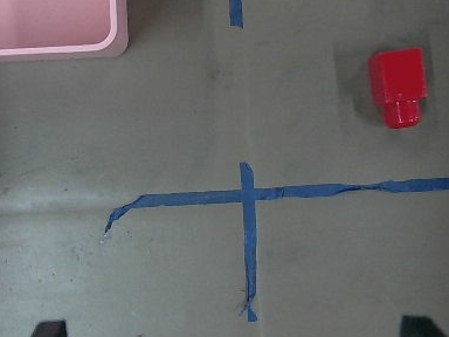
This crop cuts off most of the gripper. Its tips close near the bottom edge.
- By how much, and which way, is the red block off to the side of the gripper? Answer in metres. Digits only. Positive means right.
= +0.138
- How far forward must the end effector still travel before its fingertips draw even with the red block? Answer in metres. Digits only.
= 0.246
- Vertically, in the gripper's view, how far is the red block from the jaws' center line? Answer in metres. Digits only. Positive means up.
= +0.066
